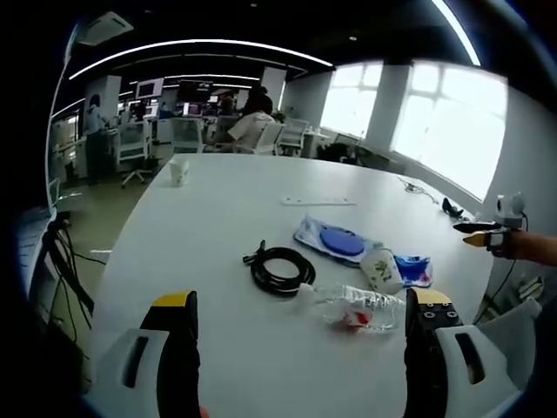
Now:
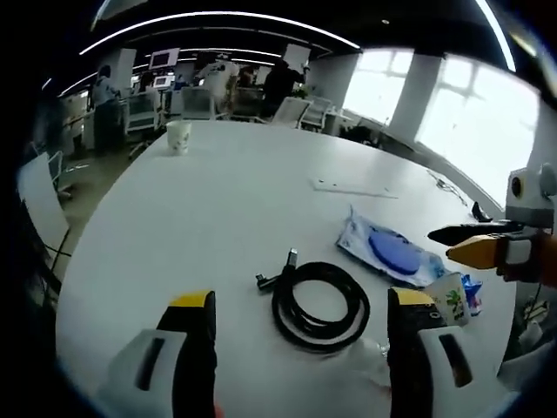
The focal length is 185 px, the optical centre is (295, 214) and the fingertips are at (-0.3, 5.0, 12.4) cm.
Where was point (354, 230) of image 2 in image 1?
[308, 228]
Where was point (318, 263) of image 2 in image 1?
[280, 248]
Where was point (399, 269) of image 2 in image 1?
[341, 251]
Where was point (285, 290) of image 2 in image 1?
[259, 262]
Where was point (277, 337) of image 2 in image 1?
[254, 288]
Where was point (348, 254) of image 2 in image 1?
[301, 243]
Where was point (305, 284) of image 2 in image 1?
[271, 260]
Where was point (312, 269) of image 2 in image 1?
[275, 251]
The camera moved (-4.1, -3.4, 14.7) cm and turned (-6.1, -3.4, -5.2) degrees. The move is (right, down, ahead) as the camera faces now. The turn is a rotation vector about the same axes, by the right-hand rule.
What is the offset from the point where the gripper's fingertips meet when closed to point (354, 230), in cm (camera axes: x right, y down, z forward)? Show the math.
Match in image 1: (308, 228)
Lens distortion: too large to triangulate
Depth by eye ≈ 28.3 cm
Right of the camera ≈ 9.4 cm
Down from the camera ≈ 2.6 cm
Offset = (right, down, depth) − fingertips = (9.4, 2.6, 28.3) − (-0.3, 5.0, 12.4) = (9.7, -2.4, 15.9) cm
Is that point where the fingertips would close? no
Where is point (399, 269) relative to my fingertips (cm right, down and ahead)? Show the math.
Match in image 1: (341, 251)
Lens distortion: too large to triangulate
Depth by eye ≈ 23.9 cm
Right of the camera ≈ 15.6 cm
Down from the camera ≈ 8.4 cm
Offset = (right, down, depth) − fingertips = (15.6, 8.4, 23.9) − (-0.3, 5.0, 12.4) = (15.9, 3.4, 11.5) cm
Is that point where the fingertips would close? no
